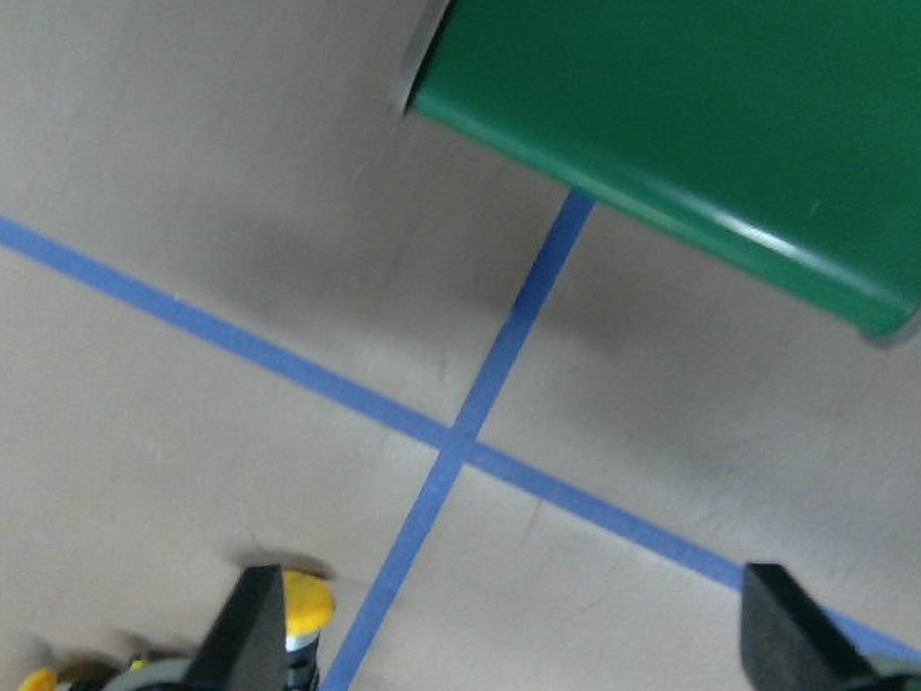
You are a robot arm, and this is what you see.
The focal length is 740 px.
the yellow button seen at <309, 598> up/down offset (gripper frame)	down by 6 centimetres
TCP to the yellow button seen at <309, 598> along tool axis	10 centimetres
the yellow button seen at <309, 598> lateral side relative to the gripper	left
